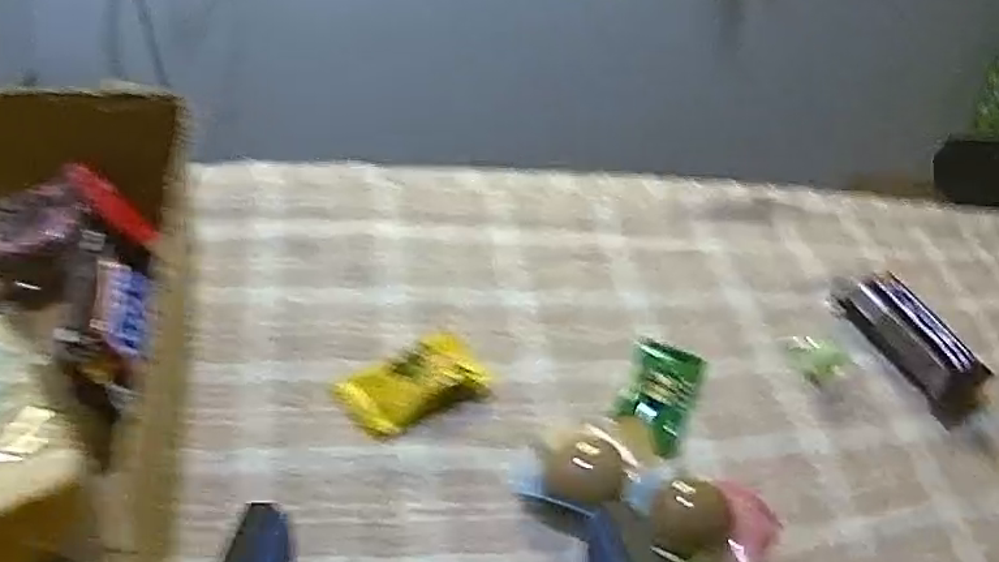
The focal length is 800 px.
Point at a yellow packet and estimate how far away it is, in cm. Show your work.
Pixel: (436, 376)
Edge pixels: (353, 416), (473, 357)
Size in pixels = sqrt((473 - 353)^2 + (416 - 357)^2) = 134 px
Actual size ≈ 4.5 cm
Distance from the camera = focal length * actual size / size in pixels = 800 * 4.5 / 134 = 26.9 cm
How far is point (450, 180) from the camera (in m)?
0.36
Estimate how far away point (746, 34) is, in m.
0.79
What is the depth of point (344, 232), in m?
0.32
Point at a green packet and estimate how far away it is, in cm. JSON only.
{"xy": [661, 394], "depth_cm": 27.0}
